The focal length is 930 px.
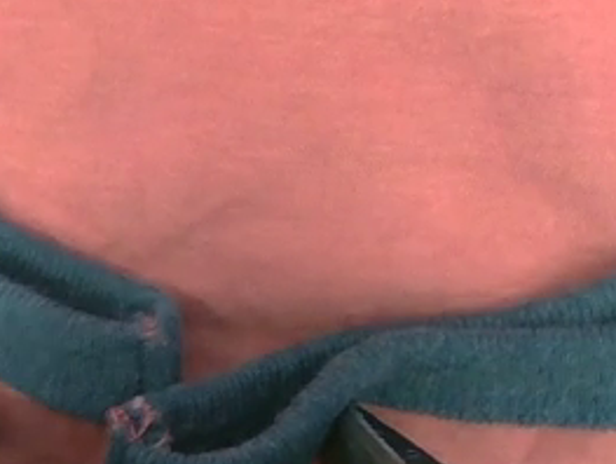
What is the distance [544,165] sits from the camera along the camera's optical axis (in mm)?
131

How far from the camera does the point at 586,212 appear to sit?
0.433 ft

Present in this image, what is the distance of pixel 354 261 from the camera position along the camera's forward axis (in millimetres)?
133

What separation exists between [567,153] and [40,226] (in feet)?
0.242

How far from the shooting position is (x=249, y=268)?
13.3cm

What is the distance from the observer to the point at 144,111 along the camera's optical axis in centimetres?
12.9

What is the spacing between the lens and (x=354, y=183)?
0.131m

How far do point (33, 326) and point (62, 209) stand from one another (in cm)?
1.8

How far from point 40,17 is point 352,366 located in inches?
2.53

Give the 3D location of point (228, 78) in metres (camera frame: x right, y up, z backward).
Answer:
(-0.011, 0.021, -0.128)

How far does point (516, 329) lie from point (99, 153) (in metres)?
0.063

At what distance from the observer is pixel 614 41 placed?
0.128 metres

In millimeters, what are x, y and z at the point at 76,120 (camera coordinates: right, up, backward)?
(-33, 16, -130)

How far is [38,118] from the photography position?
5.10 inches

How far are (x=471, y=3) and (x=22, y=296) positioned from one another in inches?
2.85

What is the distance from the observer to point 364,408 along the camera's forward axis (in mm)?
130

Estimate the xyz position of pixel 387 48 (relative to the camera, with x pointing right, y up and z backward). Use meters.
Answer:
(0.010, 0.024, -0.128)

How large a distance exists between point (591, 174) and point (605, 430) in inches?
1.40
